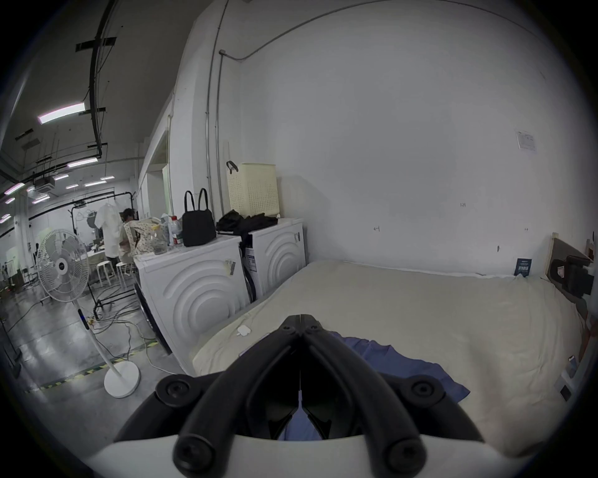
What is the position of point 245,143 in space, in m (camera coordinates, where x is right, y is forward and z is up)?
(-0.625, 1.798, 1.120)

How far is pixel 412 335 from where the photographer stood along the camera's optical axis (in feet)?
1.682

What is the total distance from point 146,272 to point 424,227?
1.574 metres

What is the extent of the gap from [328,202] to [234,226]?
0.767m

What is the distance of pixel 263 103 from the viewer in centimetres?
154.4

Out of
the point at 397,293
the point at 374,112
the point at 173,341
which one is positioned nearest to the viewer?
the point at 173,341

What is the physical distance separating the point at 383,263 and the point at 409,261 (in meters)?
0.206

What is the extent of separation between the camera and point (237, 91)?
164.6 centimetres

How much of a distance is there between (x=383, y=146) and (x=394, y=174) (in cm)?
21.7

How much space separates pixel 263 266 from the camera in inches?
43.54

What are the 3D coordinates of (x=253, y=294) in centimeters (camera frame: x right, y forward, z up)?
(-30.0, 110.0, -35.9)

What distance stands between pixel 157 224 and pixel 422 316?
1.343 m

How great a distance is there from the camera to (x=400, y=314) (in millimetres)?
644

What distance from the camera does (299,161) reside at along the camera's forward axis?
1.488 meters

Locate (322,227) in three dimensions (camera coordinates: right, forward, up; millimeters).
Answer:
(202, 1506, 110)

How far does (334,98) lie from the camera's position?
114.0cm

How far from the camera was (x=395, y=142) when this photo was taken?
1000 mm

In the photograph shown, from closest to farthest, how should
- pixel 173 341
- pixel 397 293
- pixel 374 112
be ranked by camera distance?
pixel 173 341 < pixel 397 293 < pixel 374 112

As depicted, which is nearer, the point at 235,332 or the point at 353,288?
the point at 235,332

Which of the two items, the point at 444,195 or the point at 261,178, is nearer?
the point at 444,195

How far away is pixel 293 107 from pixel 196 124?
1.006 metres

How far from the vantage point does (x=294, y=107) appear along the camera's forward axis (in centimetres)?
136.7

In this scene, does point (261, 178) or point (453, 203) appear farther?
point (261, 178)
